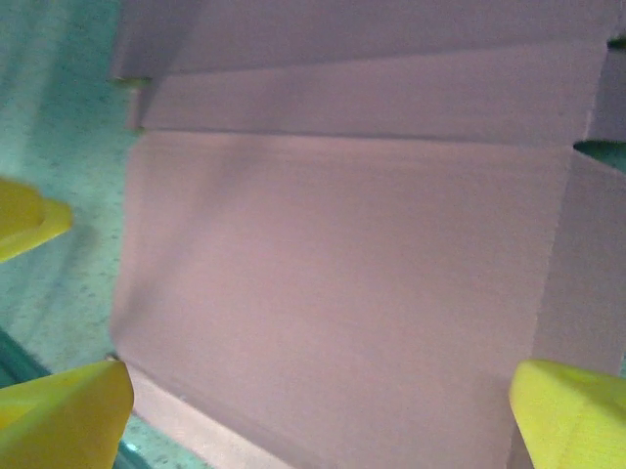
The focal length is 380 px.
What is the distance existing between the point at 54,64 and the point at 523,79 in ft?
1.04

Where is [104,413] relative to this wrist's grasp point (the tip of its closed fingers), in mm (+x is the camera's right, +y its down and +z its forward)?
(-47, 4, -10)

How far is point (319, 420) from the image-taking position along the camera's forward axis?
15.2 cm

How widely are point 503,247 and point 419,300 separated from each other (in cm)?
3.3

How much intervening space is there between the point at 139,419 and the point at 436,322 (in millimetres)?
176

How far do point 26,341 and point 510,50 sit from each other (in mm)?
354

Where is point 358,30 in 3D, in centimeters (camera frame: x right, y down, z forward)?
(1.7, -8.2, 15.1)

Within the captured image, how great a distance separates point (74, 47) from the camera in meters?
0.27

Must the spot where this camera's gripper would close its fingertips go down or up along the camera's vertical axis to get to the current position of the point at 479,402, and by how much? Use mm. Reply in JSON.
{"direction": "down", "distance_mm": 18}

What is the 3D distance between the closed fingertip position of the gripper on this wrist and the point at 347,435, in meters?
0.07

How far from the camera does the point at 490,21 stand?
12.5cm

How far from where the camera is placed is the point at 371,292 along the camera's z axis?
0.14 metres

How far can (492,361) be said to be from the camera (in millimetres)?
121

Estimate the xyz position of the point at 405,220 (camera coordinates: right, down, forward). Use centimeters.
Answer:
(3.3, -0.7, 13.7)

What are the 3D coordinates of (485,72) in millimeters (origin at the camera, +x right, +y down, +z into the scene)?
(57, -55, 125)

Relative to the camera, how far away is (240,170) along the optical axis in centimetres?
18.0

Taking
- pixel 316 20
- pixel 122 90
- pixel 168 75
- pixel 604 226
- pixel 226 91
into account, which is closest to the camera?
pixel 604 226

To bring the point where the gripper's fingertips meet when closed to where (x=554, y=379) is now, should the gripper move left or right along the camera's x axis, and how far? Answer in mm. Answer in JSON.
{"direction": "right", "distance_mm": 48}

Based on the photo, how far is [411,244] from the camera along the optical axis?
13.6 centimetres

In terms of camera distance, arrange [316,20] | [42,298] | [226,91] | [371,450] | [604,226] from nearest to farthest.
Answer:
[604,226] < [371,450] < [316,20] < [226,91] < [42,298]

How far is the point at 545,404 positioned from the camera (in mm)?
81

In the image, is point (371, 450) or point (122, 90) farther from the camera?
point (122, 90)

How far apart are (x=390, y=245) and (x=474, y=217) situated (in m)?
0.03

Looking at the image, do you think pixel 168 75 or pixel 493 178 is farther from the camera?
pixel 168 75

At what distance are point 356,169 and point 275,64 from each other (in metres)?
0.07

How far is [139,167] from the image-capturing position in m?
0.22

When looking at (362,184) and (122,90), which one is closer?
(362,184)
